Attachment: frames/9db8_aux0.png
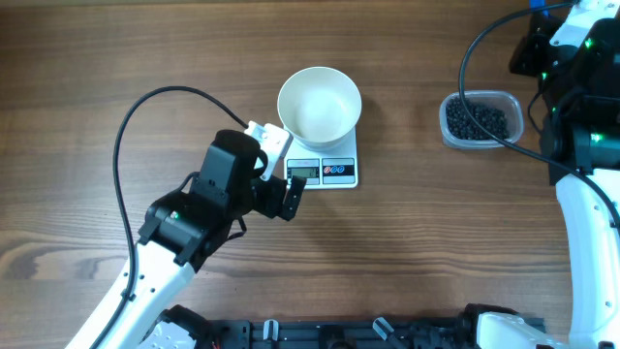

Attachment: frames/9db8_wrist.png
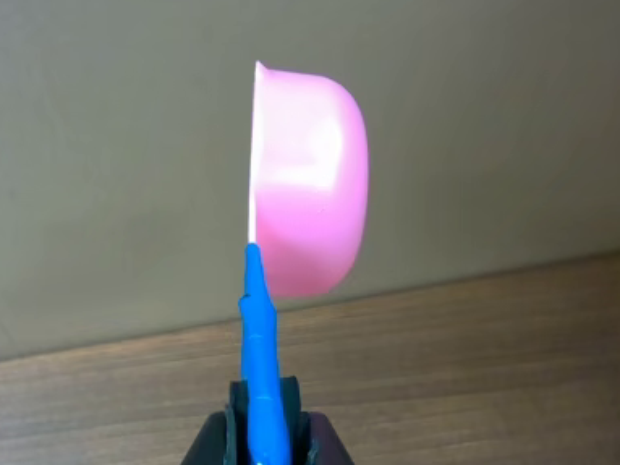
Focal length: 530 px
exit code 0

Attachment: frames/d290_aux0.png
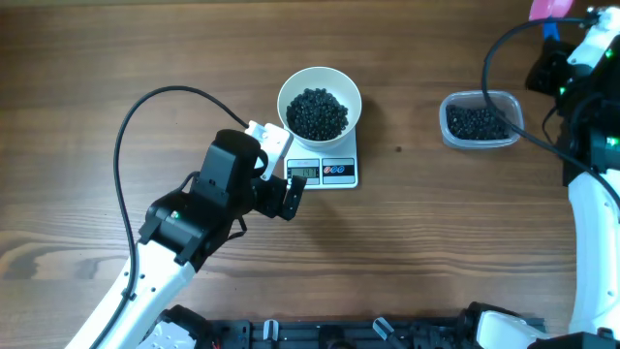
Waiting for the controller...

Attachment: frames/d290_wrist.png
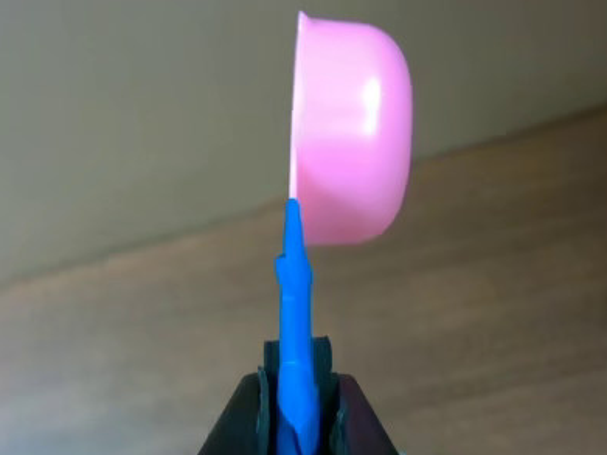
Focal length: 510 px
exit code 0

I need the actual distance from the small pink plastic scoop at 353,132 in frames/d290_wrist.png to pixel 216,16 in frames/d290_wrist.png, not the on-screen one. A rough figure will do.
The estimated distance from pixel 216,16 in frames/d290_wrist.png to the small pink plastic scoop at 353,132 in frames/d290_wrist.png is 0.29 m.

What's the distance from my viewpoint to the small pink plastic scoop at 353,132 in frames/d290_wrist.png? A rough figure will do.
The camera's distance to the small pink plastic scoop at 353,132 in frames/d290_wrist.png comes out to 0.14 m.

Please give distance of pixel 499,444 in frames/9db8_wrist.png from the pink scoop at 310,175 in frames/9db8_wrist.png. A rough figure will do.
The actual distance between pixel 499,444 in frames/9db8_wrist.png and the pink scoop at 310,175 in frames/9db8_wrist.png is close to 0.40 m.

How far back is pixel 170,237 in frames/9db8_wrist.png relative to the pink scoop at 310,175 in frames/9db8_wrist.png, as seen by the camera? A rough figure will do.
Behind the pink scoop at 310,175 in frames/9db8_wrist.png, at a greater camera distance, sits pixel 170,237 in frames/9db8_wrist.png, by 0.33 m.

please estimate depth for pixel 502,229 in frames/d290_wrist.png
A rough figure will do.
Pixel 502,229 in frames/d290_wrist.png lies at roughly 0.47 m from the camera.

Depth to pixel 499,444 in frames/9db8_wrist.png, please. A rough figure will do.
The camera's distance to pixel 499,444 in frames/9db8_wrist.png comes out to 0.45 m.

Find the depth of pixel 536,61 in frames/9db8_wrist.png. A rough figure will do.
Looking through the camera, pixel 536,61 in frames/9db8_wrist.png is about 0.43 m away.

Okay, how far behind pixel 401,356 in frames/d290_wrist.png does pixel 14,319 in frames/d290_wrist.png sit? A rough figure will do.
The offset in depth of pixel 14,319 in frames/d290_wrist.png relative to pixel 401,356 in frames/d290_wrist.png is 0.11 m.

